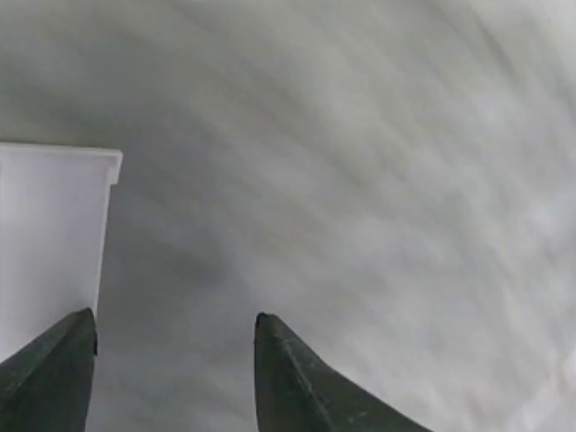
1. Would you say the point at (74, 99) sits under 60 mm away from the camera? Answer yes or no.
no
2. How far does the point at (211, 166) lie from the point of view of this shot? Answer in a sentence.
From the viewpoint of this photo, the point at (211, 166) is 144 mm away.
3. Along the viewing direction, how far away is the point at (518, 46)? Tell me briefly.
The point at (518, 46) sits 166 mm from the camera.
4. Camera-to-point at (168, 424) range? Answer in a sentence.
Along the camera's viewing axis, the point at (168, 424) is 169 mm out.
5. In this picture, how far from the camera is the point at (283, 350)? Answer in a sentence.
In this image, the depth of the point at (283, 350) is roughly 119 mm.
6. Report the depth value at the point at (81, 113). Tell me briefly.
The point at (81, 113) is at a depth of 127 mm.
